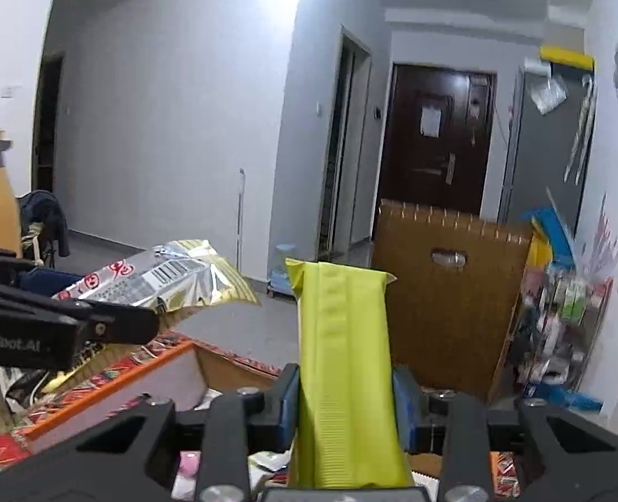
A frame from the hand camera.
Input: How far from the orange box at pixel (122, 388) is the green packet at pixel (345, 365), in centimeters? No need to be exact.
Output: 30 centimeters
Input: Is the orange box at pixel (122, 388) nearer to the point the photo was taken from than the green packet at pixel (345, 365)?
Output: no
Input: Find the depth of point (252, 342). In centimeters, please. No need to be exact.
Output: 220 centimeters
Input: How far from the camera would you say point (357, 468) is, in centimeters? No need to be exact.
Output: 11 centimeters
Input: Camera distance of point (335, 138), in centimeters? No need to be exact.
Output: 366 centimeters
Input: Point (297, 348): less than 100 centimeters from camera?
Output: no
